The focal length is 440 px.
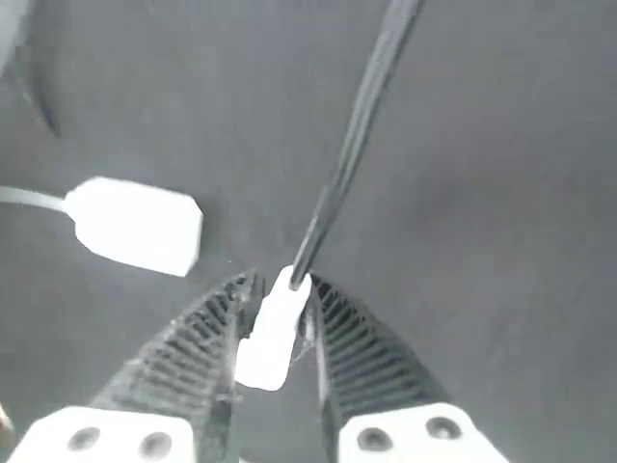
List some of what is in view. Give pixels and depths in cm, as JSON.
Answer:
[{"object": "small white two-prong plug", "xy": [272, 333], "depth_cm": 11.6}]

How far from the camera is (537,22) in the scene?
0.161 m

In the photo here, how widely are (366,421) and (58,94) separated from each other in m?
0.179

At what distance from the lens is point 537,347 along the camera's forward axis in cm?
22.4

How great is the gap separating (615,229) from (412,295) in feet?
0.308

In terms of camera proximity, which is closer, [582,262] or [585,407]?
[582,262]

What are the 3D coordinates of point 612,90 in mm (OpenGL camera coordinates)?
(121, 53, -170)

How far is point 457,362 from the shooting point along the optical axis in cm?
23.2

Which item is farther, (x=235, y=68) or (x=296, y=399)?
(x=296, y=399)

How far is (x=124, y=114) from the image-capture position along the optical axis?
0.186m

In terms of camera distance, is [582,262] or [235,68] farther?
[582,262]

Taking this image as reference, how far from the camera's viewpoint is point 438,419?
7.7cm

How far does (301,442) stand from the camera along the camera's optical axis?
0.262 metres

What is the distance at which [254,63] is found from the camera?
174 millimetres

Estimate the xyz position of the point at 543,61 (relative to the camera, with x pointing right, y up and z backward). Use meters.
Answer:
(0.091, 0.063, -0.167)

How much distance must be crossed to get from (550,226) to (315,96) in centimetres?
11.9

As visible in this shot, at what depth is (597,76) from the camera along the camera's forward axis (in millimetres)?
168

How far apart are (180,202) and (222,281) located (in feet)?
0.157
